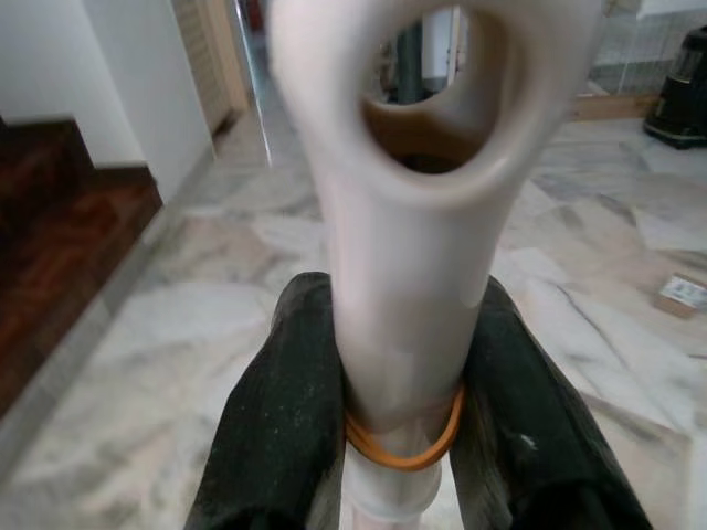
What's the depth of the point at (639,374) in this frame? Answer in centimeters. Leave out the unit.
97.0
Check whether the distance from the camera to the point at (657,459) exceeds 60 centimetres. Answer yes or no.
yes
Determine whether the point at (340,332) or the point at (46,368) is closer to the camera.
point at (340,332)
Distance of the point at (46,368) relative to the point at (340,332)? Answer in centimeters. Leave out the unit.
118.2
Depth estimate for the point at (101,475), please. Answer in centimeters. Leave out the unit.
89.1
